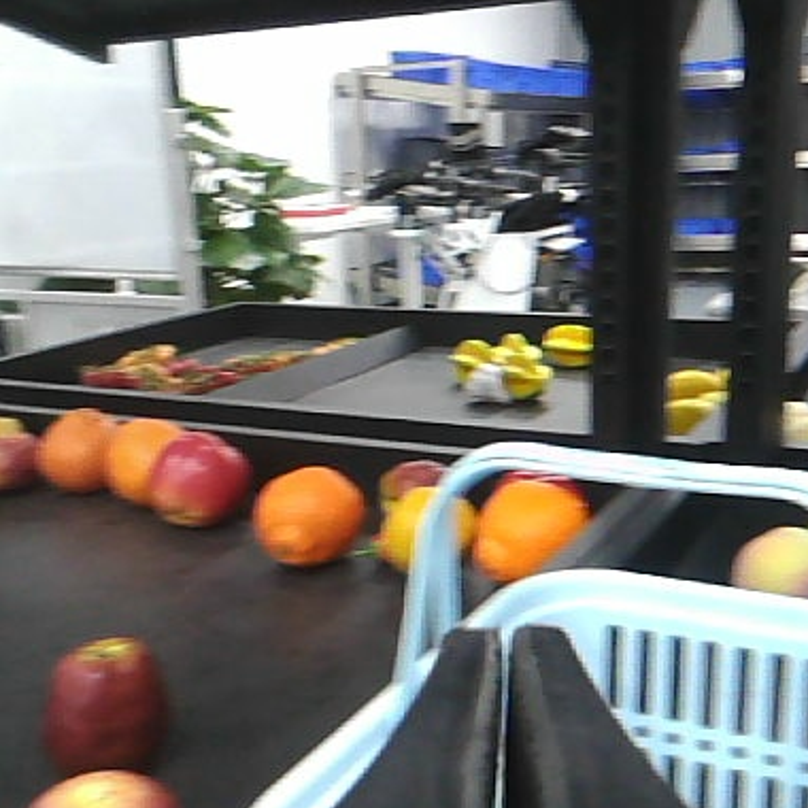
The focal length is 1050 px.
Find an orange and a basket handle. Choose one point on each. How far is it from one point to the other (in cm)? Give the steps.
Orange: at (311, 507), depth ≈ 92.9 cm
Basket handle: at (434, 579), depth ≈ 42.7 cm
Difference in the image plane ≈ 14.0 cm
Depth difference = 92.9 − 42.7 = 50.2 cm
Straight-line distance = √(difference in the image plane² + depth difference²) = √(14.0² + 50.2²) = 52.1 cm
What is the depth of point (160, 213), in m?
2.04
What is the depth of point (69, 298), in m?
2.22
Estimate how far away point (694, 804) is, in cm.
52.4
